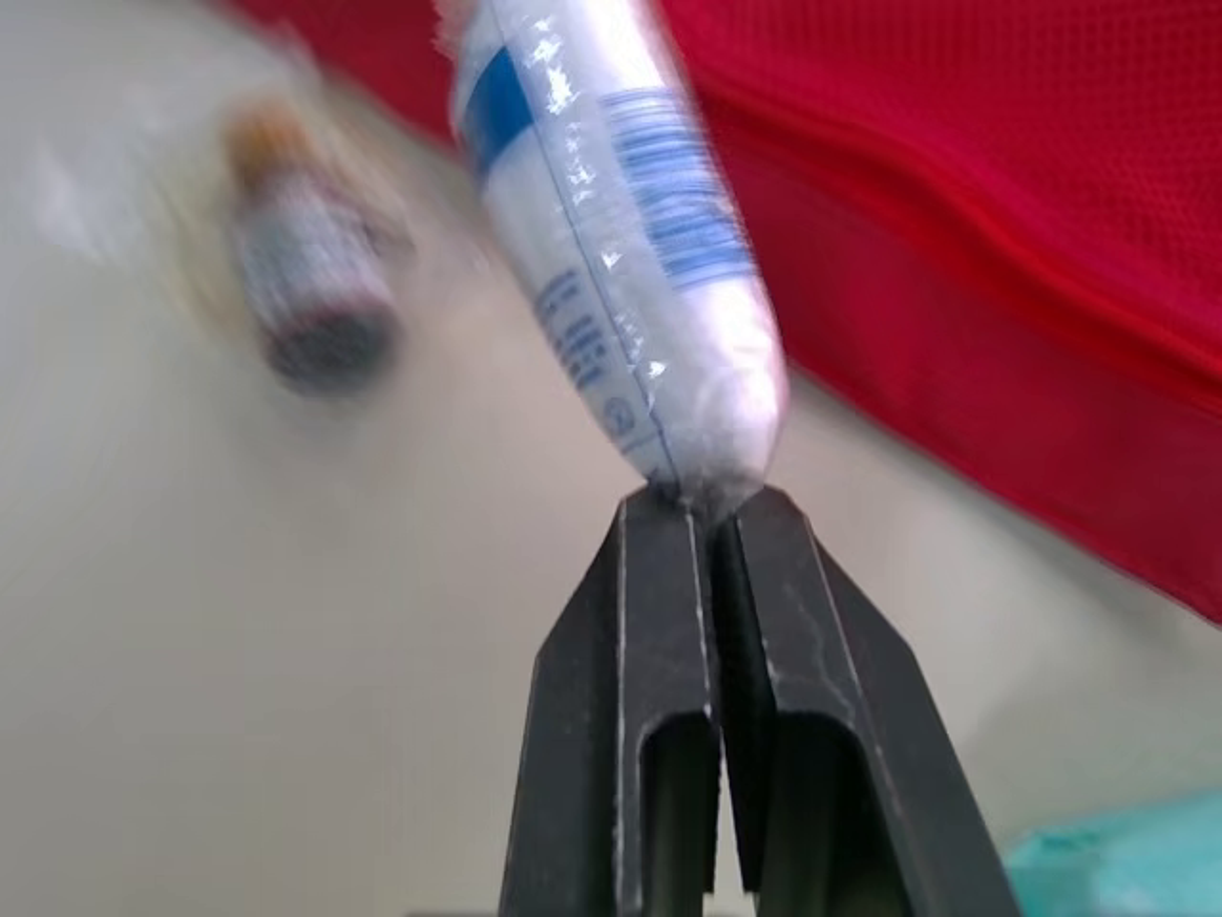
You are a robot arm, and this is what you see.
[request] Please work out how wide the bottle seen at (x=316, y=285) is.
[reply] I'd put it at 3.1 centimetres.
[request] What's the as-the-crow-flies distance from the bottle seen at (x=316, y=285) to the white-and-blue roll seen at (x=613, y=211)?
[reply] That's roughly 9.8 centimetres.
